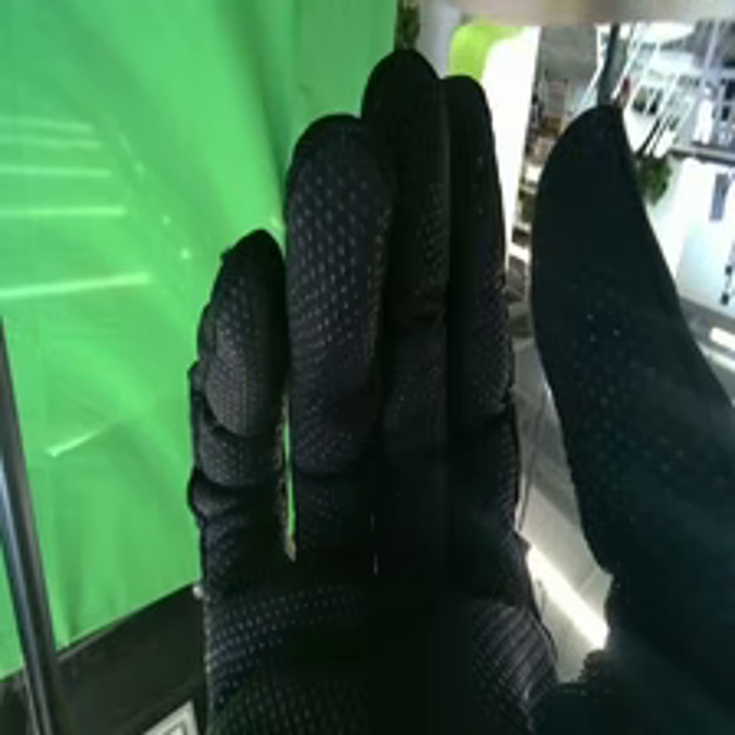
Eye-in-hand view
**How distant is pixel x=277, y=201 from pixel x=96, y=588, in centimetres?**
~86.3 cm.

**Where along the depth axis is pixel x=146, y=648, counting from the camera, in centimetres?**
~240.2 cm.

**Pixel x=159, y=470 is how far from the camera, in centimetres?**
~116.2 cm.

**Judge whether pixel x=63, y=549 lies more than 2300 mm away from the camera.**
Nope.

